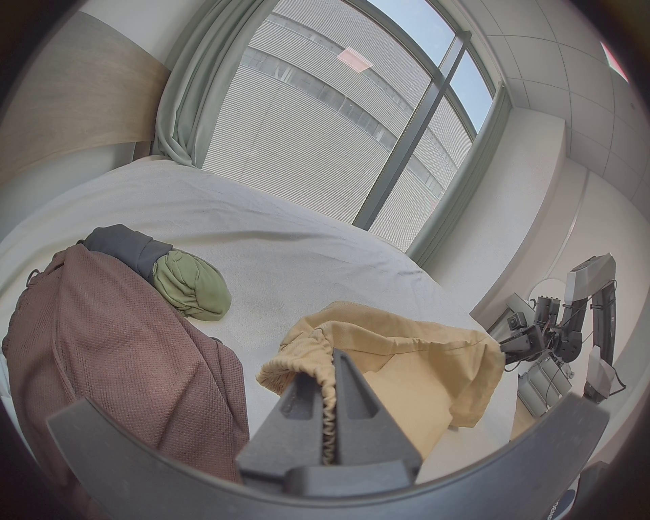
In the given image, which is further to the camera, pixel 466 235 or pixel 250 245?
pixel 466 235

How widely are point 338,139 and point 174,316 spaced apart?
1.342m

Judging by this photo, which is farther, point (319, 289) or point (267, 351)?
point (319, 289)

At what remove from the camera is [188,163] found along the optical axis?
727mm

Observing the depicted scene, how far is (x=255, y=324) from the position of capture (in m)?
0.251

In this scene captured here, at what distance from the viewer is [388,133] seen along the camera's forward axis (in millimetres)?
1184

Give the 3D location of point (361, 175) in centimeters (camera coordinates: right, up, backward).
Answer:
(30.2, 69.1, -132.6)

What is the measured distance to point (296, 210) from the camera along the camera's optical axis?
95.4 centimetres

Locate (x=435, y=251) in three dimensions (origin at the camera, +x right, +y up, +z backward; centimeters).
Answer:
(129.0, 10.7, -183.9)

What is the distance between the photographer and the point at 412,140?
45.46 inches

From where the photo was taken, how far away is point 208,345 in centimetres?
17.6

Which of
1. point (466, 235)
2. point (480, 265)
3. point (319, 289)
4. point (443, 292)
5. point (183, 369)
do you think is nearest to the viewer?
point (183, 369)

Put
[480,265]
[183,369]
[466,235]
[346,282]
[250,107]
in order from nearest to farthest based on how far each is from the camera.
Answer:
[183,369]
[346,282]
[250,107]
[480,265]
[466,235]

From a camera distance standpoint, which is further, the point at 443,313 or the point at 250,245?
the point at 443,313

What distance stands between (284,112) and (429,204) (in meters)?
1.584

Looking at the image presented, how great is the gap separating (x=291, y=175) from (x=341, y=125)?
0.502m

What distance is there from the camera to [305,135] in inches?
39.61

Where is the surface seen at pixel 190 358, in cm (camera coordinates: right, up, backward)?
(-13.7, -10.0, -13.7)

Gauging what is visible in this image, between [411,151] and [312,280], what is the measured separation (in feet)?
4.662

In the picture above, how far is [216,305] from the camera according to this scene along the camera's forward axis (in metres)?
0.221

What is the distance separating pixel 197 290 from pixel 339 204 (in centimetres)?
133.6

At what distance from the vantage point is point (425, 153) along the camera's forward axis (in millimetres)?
1289

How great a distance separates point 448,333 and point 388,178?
137.7cm
